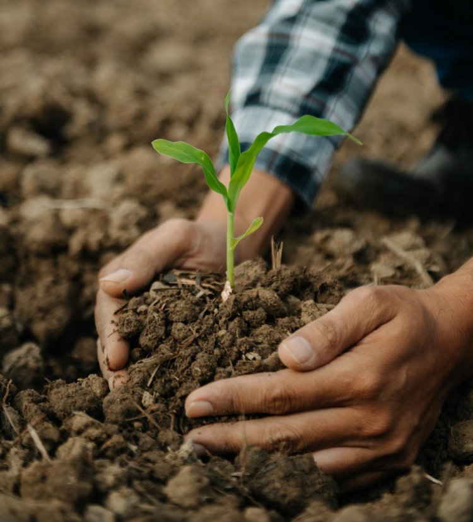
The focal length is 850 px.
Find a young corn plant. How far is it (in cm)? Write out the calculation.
Pixel: (241, 169)
Opposite edges: (217, 191), (313, 116)
Size in the image = √((313 - 217)² + (191 - 116)²) = 122 px
Real size ≈ 7.3 cm
Depth = focal length · real size / size in the image = 850 · 7.3 / 122 = 50.9 cm
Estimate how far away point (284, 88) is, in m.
0.65
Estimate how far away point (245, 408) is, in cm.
48.6
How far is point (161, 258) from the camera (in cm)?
55.9
